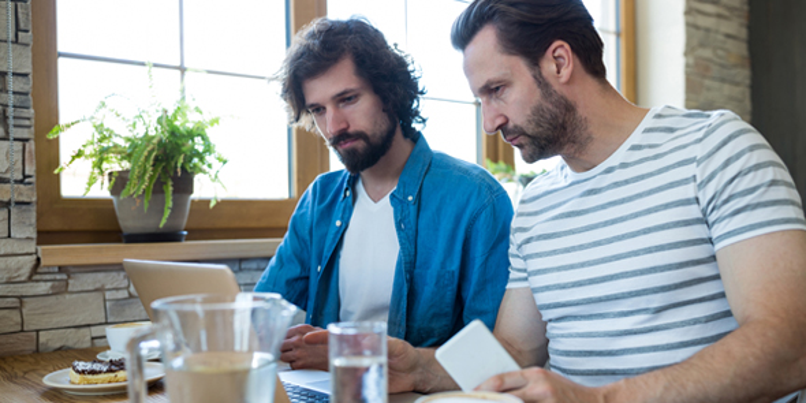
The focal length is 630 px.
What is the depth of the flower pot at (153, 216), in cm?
177.9
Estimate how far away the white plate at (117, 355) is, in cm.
128.5
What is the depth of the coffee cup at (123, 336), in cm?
128.7
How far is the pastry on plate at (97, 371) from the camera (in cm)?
109.9
